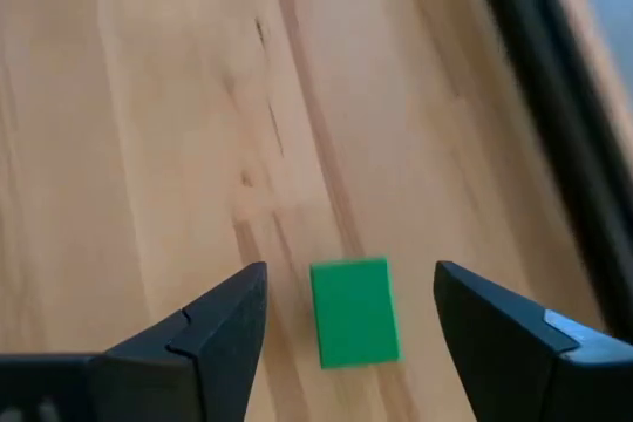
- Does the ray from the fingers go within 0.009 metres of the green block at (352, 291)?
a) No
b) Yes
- a)
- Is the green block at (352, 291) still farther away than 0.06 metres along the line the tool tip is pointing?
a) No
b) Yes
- a)
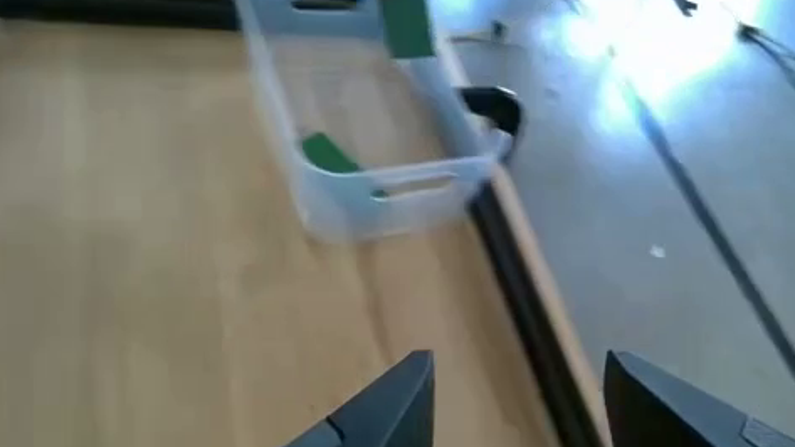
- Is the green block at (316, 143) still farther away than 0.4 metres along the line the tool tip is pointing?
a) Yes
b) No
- b)
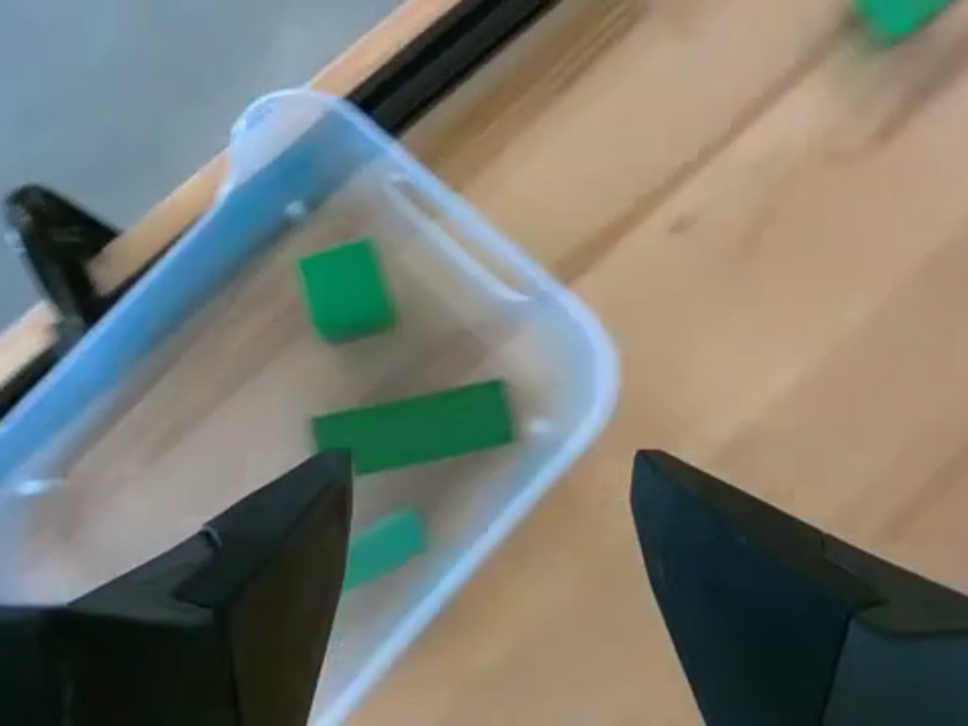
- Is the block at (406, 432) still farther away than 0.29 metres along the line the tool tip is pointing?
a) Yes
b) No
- b)
